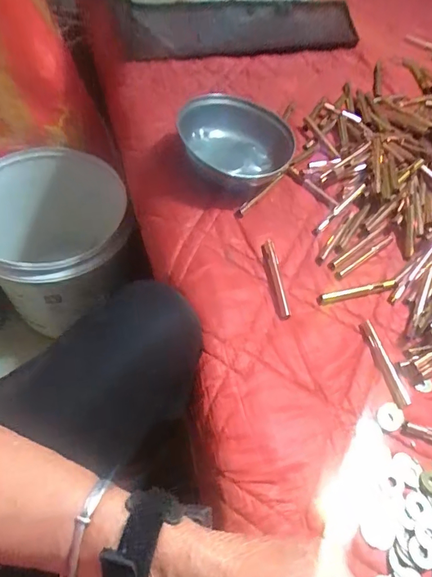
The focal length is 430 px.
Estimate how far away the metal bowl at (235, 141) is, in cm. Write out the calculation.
Edges: (179, 111), (287, 167)
Physical size ~ 14.3 cm
Apparent size = sqrt((287 - 179)**2 + (167 - 111)**2) = 122 px
Depth = focal length * physical size / apparent size = 430 * 14.3 / 122 = 50.4 cm
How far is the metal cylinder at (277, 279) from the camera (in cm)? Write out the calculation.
Edges: (266, 241), (284, 319)
Physical size ~ 8.3 cm
Apparent size = sqrt((284 - 266)**2 + (319 - 241)**2) = 80 px
Depth = focal length * physical size / apparent size = 430 * 8.3 / 80 = 44.6 cm
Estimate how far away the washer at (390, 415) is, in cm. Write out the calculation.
Edges: (389, 402), (389, 433)
Physical size ~ 2.8 cm
Apparent size = 433 - 402 = 31 px
Depth = focal length * physical size / apparent size = 430 * 2.8 / 31 = 38.8 cm
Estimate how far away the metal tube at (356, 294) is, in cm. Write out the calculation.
Edges: (317, 301), (395, 283)
Physical size ~ 8.5 cm
Apparent size = sqrt((395 - 317)**2 + (301 - 283)**2) = 80 px
Depth = focal length * physical size / apparent size = 430 * 8.5 / 80 = 45.7 cm
